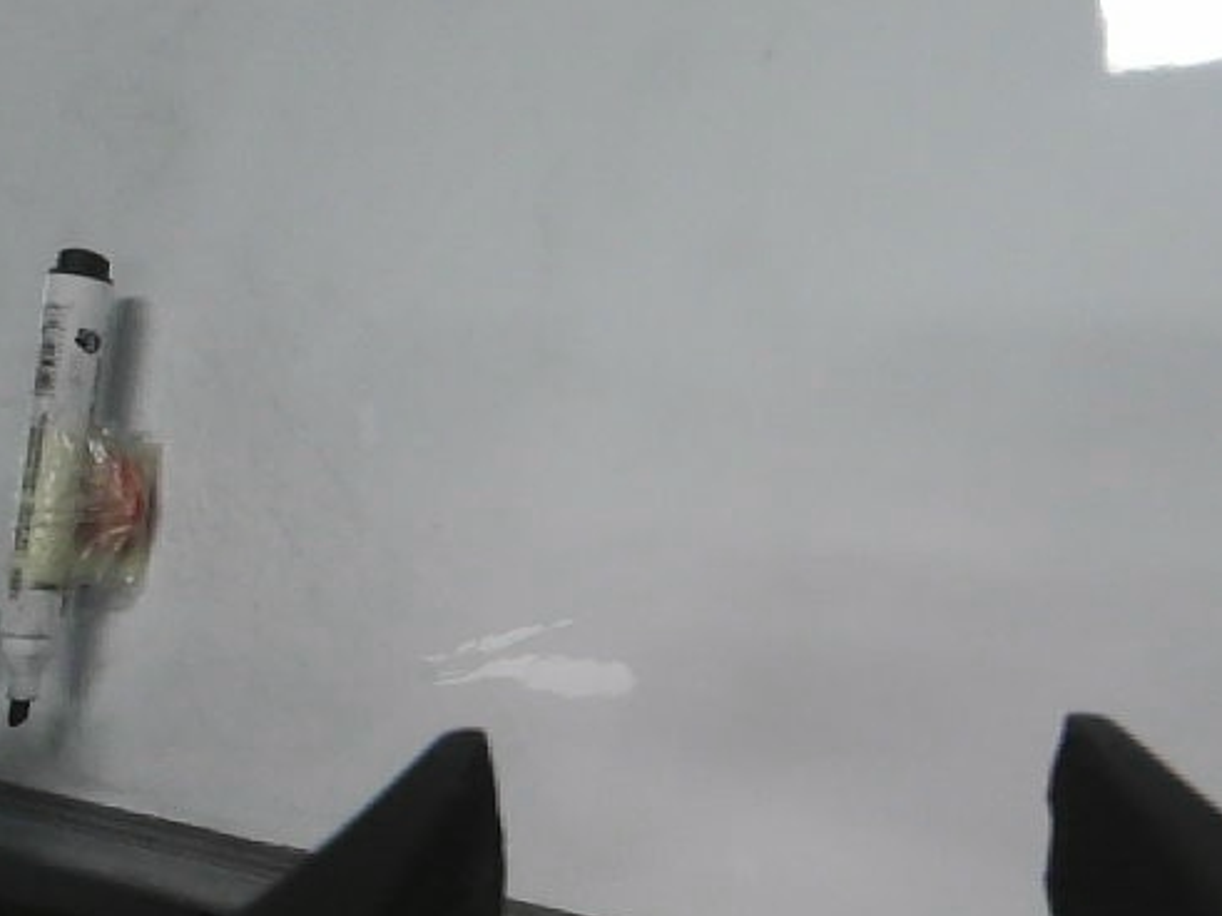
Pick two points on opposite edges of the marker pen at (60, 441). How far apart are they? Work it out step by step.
Actual span ≈ 14.2 cm
Edge pixels: (24, 719), (85, 250)
Span in pixels = √((85 − 24)² + (719 − 250)²) = 473 px
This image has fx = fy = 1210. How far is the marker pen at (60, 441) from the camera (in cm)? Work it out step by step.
Depth = focal length × actual span ÷ span in pixels = 1210 × 14.2 ÷ 473 = 36.3 cm
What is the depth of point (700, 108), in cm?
30.6
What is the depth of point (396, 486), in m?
0.335
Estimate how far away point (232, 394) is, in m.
0.363
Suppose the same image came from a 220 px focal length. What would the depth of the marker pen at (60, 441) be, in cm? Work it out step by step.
Depth = focal length × actual span ÷ span in pixels = 220 × 14.2 ÷ 473 = 6.6 cm
